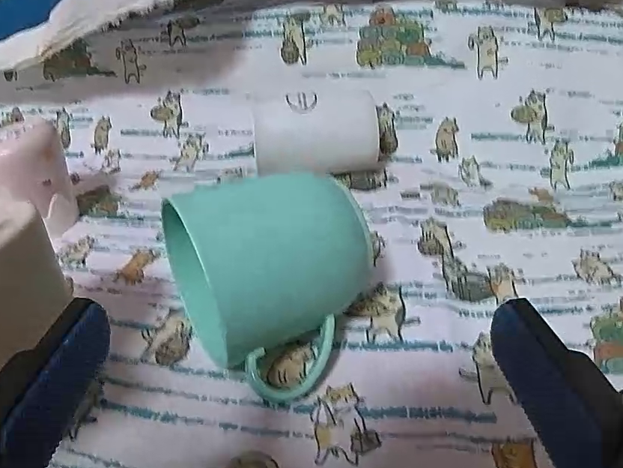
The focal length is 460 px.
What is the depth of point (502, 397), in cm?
19.2
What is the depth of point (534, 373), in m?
0.082
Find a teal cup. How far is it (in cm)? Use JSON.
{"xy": [265, 270], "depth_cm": 19.6}
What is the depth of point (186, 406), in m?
0.203
